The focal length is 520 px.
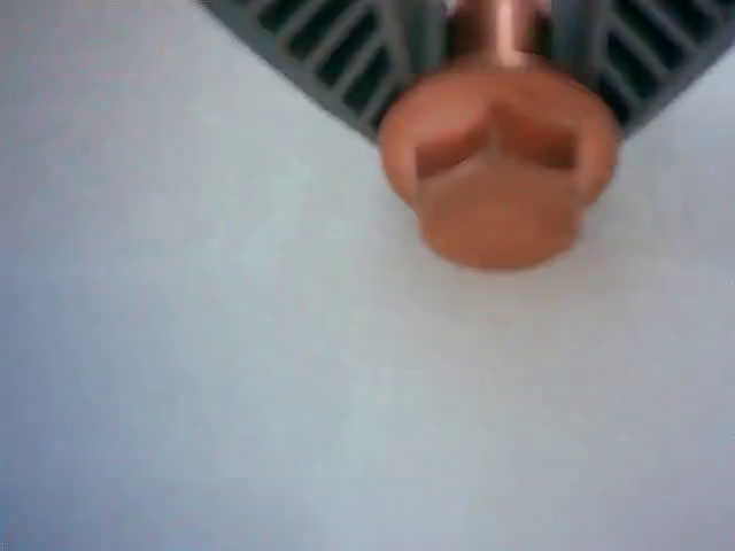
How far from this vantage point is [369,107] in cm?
7.4

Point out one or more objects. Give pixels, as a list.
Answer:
- copper bolt [496, 172]
